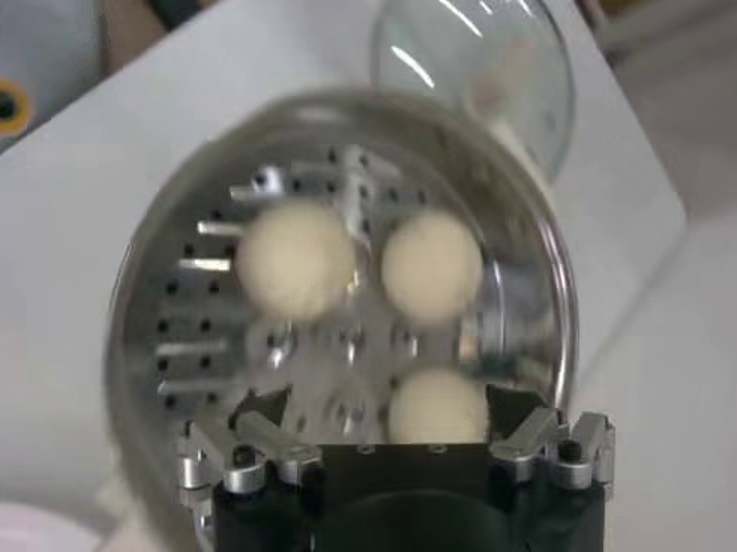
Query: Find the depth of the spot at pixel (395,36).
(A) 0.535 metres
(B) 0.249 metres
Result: A
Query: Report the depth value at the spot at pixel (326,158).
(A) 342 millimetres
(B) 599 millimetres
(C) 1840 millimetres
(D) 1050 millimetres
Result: A
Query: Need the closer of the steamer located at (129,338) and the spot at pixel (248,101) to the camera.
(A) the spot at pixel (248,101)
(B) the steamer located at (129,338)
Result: B
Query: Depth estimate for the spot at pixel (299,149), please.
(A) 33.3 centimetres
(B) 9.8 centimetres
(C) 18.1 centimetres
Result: A
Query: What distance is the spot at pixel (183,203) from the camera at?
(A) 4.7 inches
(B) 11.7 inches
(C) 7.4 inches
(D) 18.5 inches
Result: B
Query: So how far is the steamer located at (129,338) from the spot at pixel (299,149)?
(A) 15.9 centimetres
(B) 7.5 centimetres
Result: A
